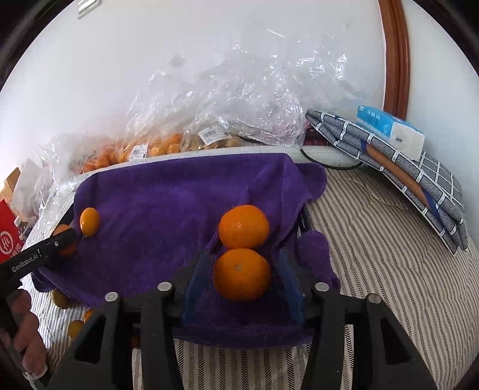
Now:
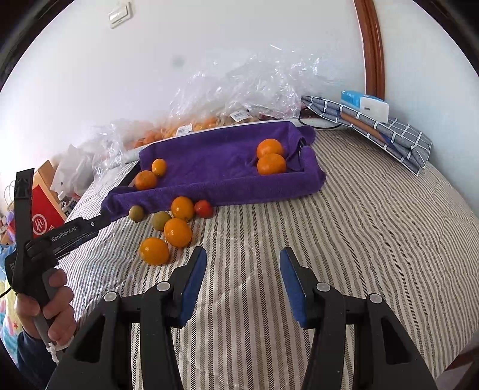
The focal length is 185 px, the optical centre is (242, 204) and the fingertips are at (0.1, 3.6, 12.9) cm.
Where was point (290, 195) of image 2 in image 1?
[269, 348]
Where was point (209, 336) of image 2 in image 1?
out of view
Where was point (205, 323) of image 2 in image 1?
out of view
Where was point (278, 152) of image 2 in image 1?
[259, 241]
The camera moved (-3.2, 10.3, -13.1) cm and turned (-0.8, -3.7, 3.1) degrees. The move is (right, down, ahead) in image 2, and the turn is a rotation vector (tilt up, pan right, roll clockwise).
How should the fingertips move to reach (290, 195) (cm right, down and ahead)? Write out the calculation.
Match in image 1: (269, 348)
Lens distortion: too large to triangulate
Estimated depth ~ 22.5 cm
Right of the camera ~ 6.0 cm
Down from the camera ~ -1.1 cm
From the fingertips = (right, down, depth) - fingertips = (6.0, -1.1, 22.5) - (0.1, 3.6, 12.9) = (5.9, -4.7, 9.6) cm
Between the fingers? no
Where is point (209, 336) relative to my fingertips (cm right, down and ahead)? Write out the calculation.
Match in image 1: out of view, so can't triangulate
Estimated depth ~ 12.7 cm
Right of the camera ~ -2.9 cm
Down from the camera ~ 11.3 cm
From the fingertips = (right, down, depth) - fingertips = (-2.9, 11.3, 12.7) - (0.1, 3.6, 12.9) = (-3.0, 7.7, -0.2) cm
Between the fingers? no
